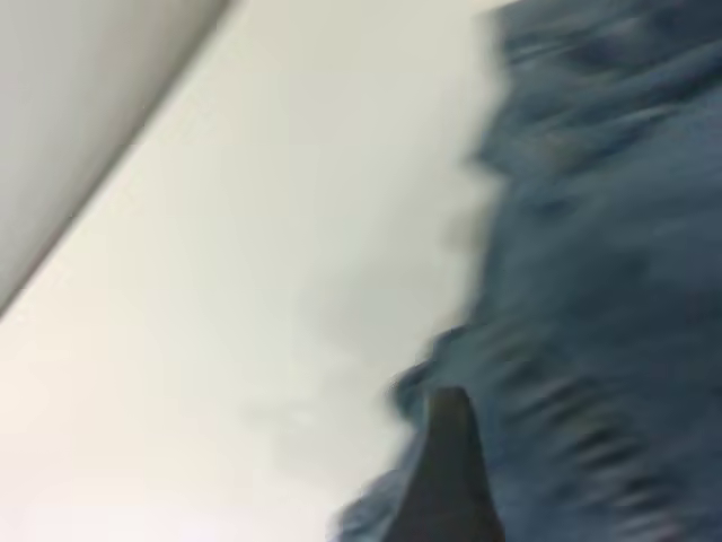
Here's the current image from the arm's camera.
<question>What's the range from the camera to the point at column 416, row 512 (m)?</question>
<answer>Looking through the camera, the point at column 416, row 512 is about 0.087 m away.</answer>
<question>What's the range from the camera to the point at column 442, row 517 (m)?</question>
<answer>Looking through the camera, the point at column 442, row 517 is about 0.085 m away.</answer>
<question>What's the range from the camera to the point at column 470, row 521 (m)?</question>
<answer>Looking through the camera, the point at column 470, row 521 is about 0.085 m away.</answer>
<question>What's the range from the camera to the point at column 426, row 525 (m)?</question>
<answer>Looking through the camera, the point at column 426, row 525 is about 0.083 m away.</answer>
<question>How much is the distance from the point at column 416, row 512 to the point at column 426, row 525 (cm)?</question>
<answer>Measured in 3D, the distance from the point at column 416, row 512 to the point at column 426, row 525 is 0.3 cm.</answer>
